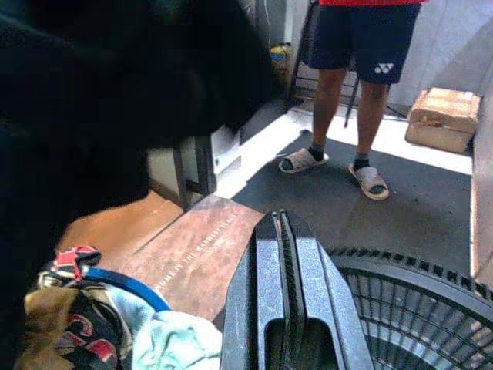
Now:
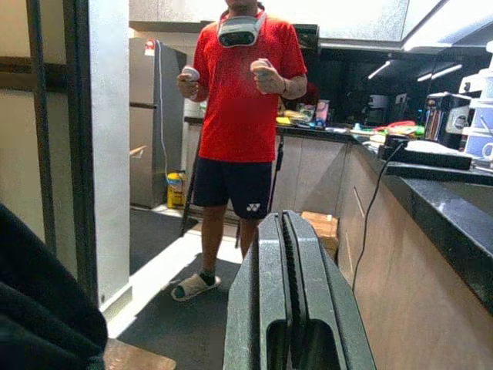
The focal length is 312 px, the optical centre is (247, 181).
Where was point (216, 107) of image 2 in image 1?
out of view
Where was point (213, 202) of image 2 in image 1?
[333, 63]
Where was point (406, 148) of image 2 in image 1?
out of view
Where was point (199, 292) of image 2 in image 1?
[307, 167]
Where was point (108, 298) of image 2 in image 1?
[221, 163]
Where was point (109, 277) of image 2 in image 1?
[222, 144]
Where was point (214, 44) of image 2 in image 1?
out of view
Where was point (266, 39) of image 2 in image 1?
out of view
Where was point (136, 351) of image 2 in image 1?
[249, 211]
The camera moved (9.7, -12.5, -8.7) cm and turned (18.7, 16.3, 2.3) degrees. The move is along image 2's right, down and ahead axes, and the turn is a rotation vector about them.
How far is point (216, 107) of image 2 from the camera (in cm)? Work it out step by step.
Same point in image 1: out of view, so can't triangulate
Depth by eye ≈ 118.2 cm
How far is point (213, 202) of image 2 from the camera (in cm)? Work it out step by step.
Same point in image 1: (333, 63)
Lens distortion: small
Corrected for the turn = (333, 63) rotated by (-18.7, -16.3, -2.3) degrees = (237, 171)
Parallax in y = 171 − 202 = -31 px
Pixels from centre = 171 − 181 = -10 px
Depth = (focal length × move down − pixels from centre × move ahead) / parallax = (312 × (-12.5) − (-10) × (-8.7)) / (-31) = (-3900 − 87) / (-31) = -3987 / (-31) = 128.6 cm
